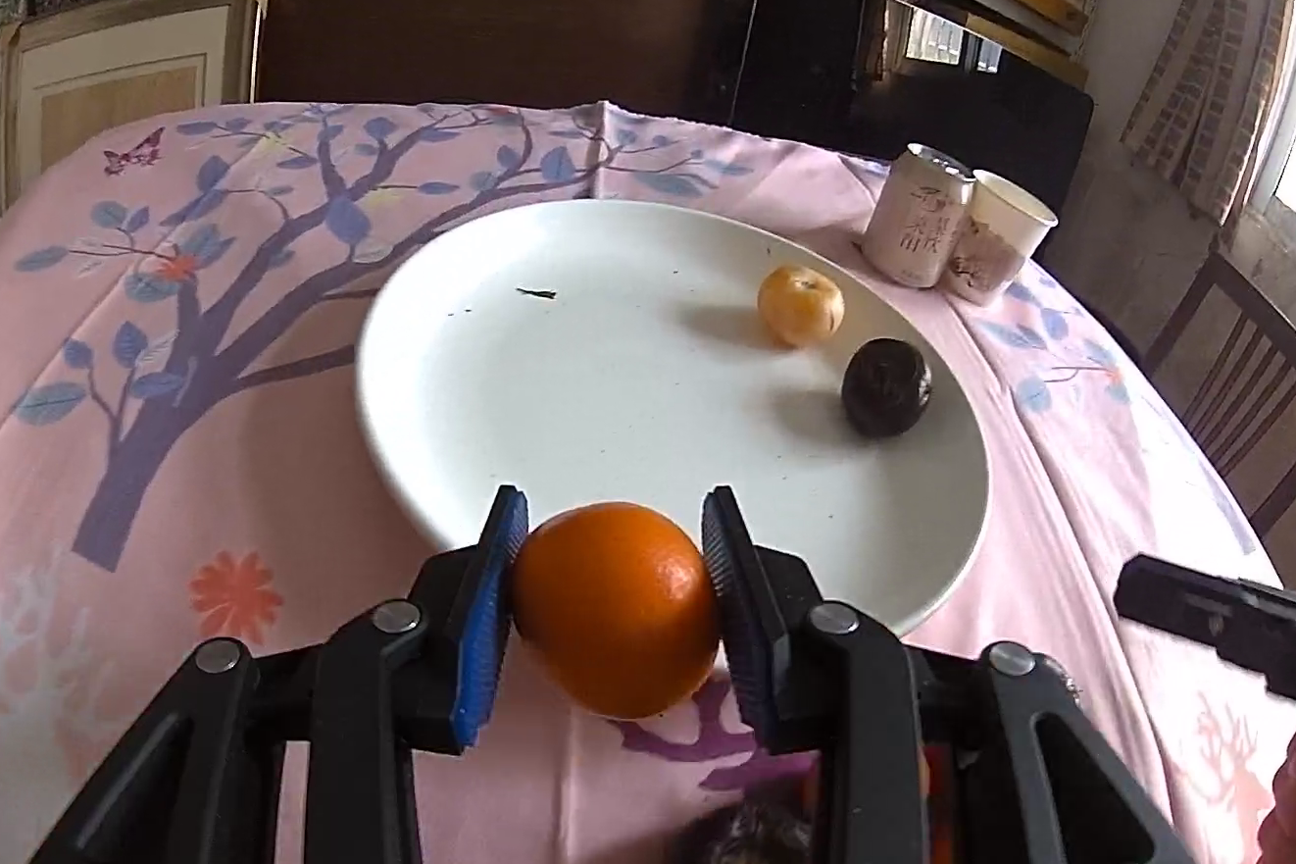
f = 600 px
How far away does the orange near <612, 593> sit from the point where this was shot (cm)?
9.2 centimeters.
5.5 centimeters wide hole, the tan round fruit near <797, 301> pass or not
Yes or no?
Yes
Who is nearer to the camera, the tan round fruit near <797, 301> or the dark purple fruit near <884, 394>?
It looks like the dark purple fruit is nearer.
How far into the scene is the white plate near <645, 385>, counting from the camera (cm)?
Close to 25.6 centimeters.
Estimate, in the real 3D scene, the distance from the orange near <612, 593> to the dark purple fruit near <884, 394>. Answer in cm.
roughly 18.7 centimeters
